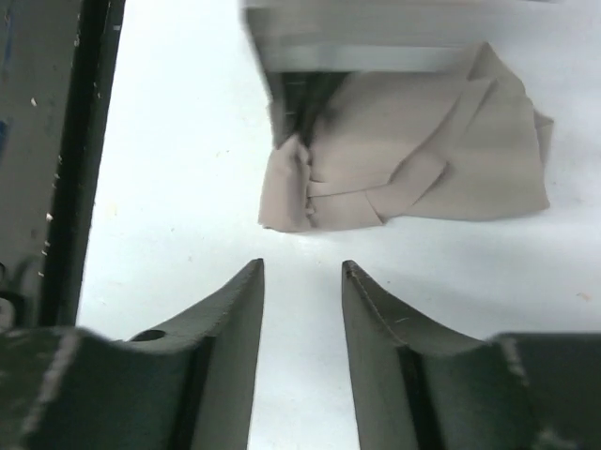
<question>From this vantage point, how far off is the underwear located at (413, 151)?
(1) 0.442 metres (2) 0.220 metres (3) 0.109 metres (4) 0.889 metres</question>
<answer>(2)</answer>
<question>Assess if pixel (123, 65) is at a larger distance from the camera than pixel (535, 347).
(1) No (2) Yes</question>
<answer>(2)</answer>
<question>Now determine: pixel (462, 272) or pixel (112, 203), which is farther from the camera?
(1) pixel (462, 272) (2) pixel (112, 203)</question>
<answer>(2)</answer>
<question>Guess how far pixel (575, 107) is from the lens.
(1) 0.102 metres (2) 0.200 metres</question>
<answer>(2)</answer>
